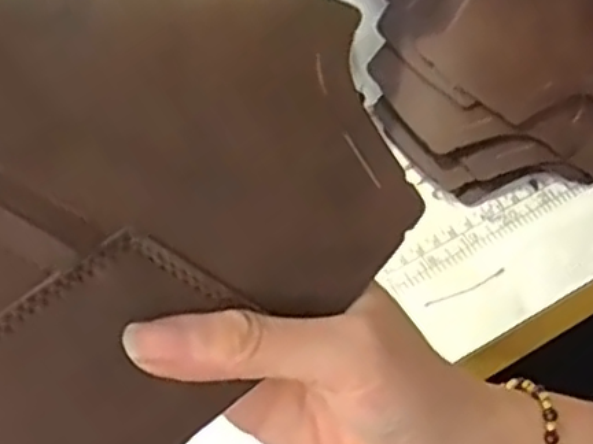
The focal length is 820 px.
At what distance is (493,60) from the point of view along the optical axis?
1.430ft

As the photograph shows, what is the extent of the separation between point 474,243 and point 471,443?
7.00 inches

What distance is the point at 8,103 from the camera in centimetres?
23.8

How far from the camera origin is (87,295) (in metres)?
0.23

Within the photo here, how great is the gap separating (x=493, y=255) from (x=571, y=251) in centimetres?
4.1

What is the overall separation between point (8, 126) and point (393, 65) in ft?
0.85

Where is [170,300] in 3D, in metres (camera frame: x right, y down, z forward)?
(-0.033, 0.022, 0.237)

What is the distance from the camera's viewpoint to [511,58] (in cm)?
43.6

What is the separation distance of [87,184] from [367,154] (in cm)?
7.8

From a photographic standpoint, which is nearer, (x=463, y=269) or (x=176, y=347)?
(x=176, y=347)

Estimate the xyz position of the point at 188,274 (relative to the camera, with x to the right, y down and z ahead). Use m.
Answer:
(-0.028, 0.015, 0.239)

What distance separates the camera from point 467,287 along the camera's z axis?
40.4cm

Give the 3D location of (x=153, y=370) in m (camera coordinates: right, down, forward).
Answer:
(-0.037, 0.040, 0.229)

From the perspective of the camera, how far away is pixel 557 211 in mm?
420

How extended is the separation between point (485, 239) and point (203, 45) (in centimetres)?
21.2

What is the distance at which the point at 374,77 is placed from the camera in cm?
46.1

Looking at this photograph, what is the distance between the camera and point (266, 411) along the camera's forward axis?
0.27 meters

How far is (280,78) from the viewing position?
0.842ft

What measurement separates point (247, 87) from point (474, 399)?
0.12 m
